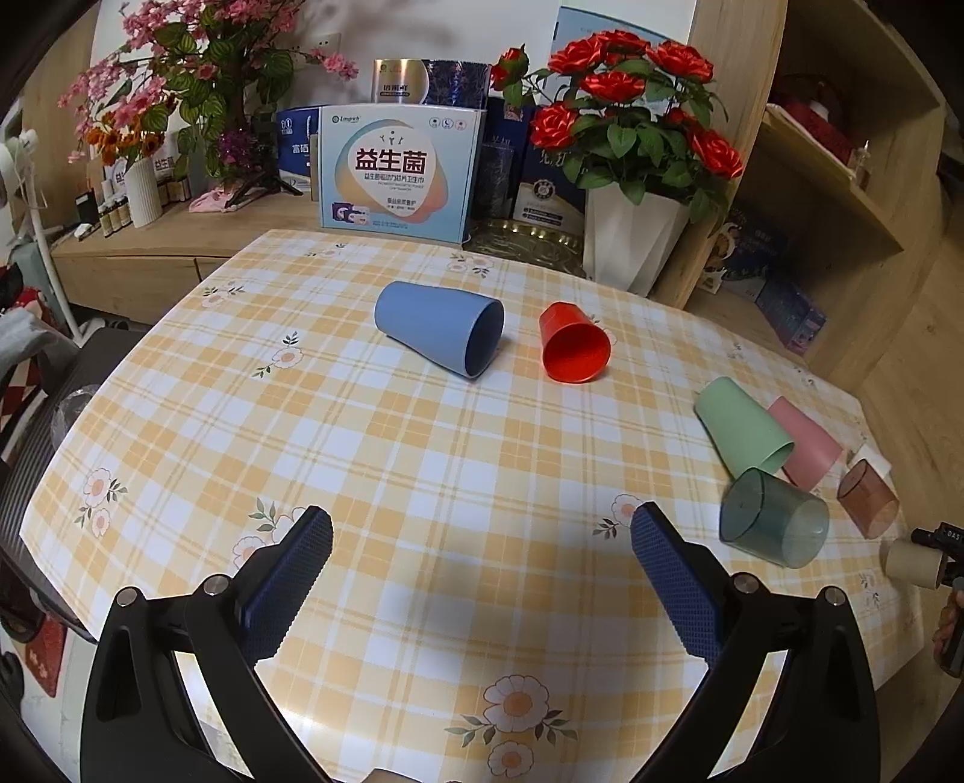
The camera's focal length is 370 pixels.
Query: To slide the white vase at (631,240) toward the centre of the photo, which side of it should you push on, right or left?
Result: Right.
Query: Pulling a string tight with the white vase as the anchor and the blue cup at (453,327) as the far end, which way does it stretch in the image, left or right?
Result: Left.
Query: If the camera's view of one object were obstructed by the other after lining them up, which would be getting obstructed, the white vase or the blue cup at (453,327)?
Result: The white vase.
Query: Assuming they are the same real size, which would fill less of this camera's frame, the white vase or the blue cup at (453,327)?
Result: The white vase.
